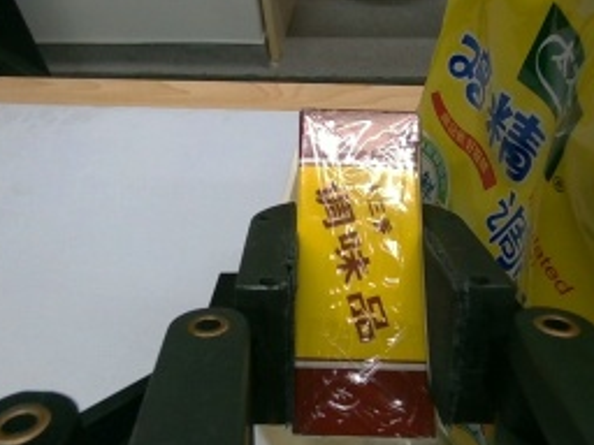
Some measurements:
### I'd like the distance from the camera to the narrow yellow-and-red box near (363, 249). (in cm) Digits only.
9.6

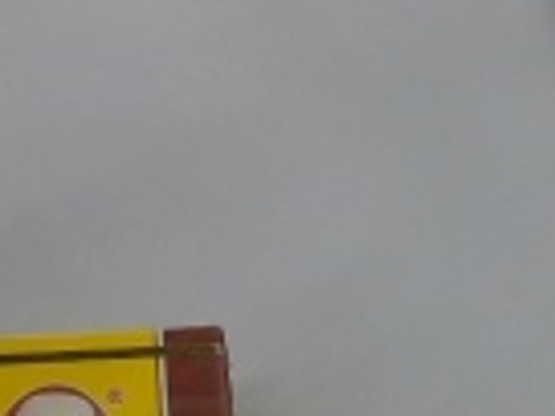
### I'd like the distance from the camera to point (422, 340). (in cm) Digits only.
18.2

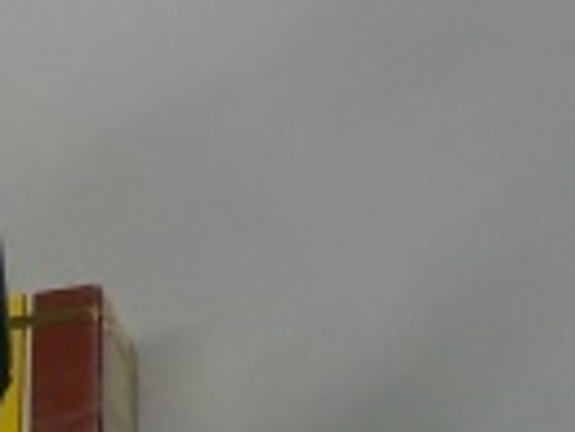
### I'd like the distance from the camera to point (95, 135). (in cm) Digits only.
19.4

